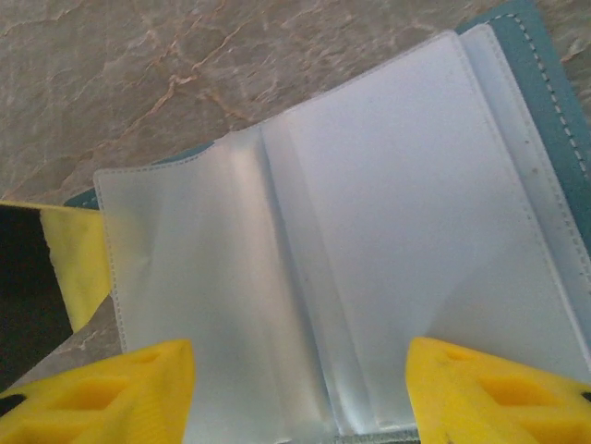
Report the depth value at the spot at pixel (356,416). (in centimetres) About 10 cm
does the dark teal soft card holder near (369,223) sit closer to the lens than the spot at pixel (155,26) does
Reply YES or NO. YES
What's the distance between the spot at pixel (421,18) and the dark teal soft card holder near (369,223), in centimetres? About 6 cm
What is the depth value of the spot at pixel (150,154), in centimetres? About 15 cm
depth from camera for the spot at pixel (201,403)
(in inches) About 5 in
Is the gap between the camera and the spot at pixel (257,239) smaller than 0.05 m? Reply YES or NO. NO
